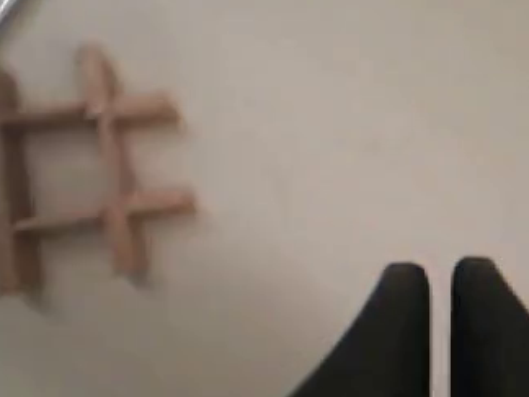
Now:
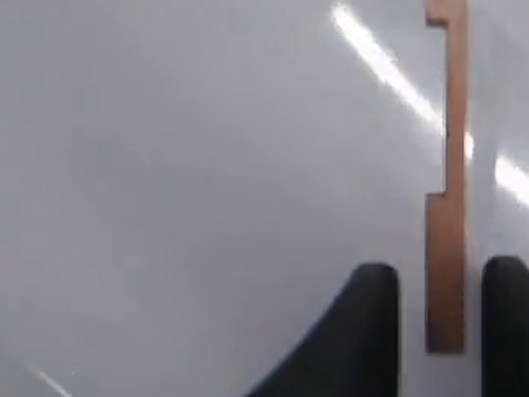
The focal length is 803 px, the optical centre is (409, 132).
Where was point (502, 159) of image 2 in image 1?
out of view
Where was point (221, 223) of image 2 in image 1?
out of view
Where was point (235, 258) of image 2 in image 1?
out of view
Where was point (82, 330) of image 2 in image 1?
out of view
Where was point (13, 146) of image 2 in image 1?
out of view
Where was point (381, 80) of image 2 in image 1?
out of view
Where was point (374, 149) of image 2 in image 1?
out of view
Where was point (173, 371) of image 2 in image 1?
out of view
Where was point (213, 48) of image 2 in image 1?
out of view
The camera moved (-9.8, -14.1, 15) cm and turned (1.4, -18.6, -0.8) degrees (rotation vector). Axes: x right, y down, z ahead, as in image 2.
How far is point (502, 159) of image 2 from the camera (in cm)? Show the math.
In image 1: out of view, so can't triangulate
Depth ≈ 17.6 cm
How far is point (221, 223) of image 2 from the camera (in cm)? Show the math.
In image 1: out of view, so can't triangulate
Depth ≈ 18.1 cm
